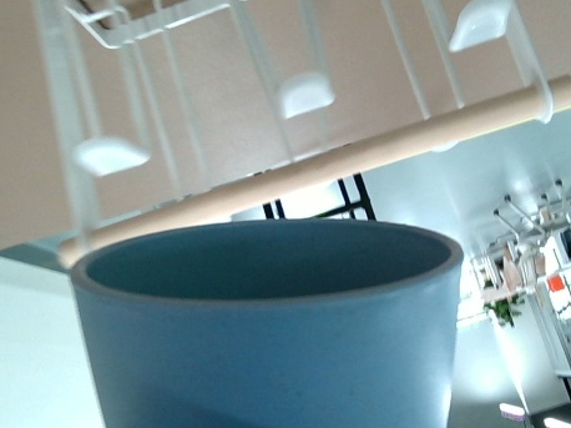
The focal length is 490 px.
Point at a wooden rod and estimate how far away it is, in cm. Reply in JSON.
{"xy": [509, 110], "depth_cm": 21.6}
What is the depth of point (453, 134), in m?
0.22
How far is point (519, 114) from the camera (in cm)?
21.8
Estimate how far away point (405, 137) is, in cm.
21.9
